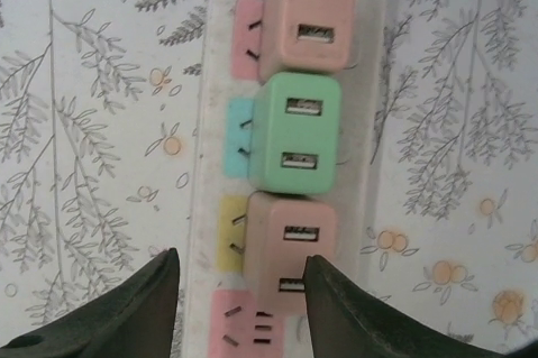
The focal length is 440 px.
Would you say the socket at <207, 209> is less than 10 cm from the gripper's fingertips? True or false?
true

